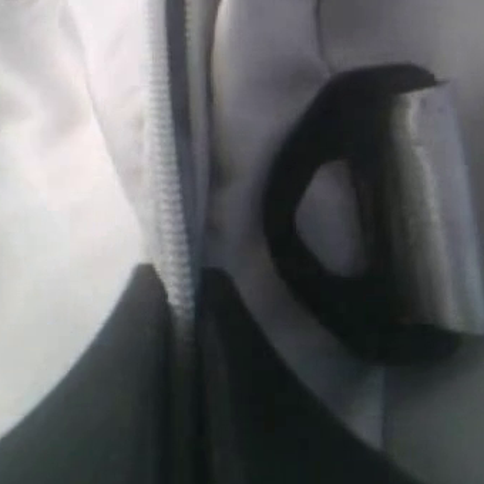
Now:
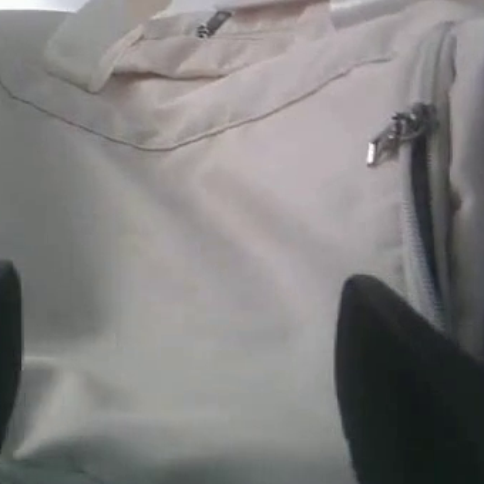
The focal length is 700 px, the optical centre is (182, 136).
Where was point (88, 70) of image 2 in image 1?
out of view
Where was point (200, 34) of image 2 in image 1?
out of view
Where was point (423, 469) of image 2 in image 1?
on the gripper
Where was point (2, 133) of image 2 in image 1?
out of view
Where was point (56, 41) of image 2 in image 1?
out of view
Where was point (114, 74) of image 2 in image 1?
out of view
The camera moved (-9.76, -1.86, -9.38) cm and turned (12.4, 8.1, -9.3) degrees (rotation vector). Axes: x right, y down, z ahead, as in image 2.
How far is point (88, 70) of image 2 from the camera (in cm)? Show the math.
Same point in image 1: out of view, so can't triangulate
Depth by eye ≈ 47.4 cm
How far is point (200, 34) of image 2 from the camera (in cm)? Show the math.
Same point in image 1: out of view, so can't triangulate
Depth by eye ≈ 48.6 cm
